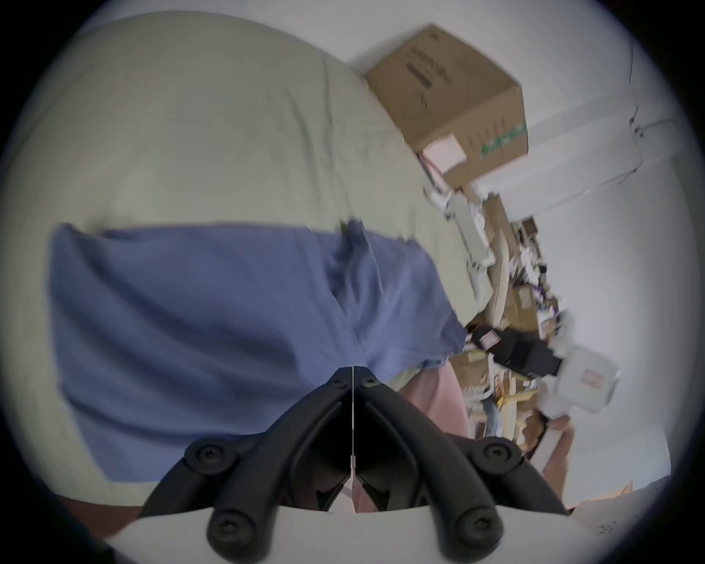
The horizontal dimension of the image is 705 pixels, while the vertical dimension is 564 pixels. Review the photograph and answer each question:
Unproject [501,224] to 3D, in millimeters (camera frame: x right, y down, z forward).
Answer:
(1152, -454, 1317)

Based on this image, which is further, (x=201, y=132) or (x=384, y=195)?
(x=384, y=195)

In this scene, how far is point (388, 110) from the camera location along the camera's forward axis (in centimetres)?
66.3

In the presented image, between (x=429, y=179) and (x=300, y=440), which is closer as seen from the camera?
(x=300, y=440)

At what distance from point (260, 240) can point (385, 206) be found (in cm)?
24.1

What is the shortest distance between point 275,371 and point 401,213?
1.127 ft

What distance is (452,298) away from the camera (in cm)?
43.6

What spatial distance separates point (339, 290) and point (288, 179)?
13.4 cm

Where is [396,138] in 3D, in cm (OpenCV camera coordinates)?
(14.3, -47.2, 56.8)

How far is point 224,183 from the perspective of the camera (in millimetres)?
151

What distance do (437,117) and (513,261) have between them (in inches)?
52.07

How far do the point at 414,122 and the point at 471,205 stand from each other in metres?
0.395

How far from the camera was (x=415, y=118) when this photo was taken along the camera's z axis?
59.8 centimetres

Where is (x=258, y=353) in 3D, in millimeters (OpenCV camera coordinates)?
(-68, 50, 135)

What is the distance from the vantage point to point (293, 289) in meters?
0.167

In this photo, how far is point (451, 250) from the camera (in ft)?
1.792

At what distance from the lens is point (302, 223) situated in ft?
0.661

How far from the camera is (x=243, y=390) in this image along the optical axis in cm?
11.8

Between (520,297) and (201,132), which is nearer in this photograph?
(201,132)

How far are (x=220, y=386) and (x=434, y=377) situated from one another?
0.285 meters

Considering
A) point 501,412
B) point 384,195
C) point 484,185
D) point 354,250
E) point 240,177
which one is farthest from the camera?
point 484,185

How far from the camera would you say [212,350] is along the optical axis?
11.6 cm

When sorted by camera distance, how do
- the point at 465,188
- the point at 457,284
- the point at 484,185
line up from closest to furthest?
1. the point at 457,284
2. the point at 465,188
3. the point at 484,185
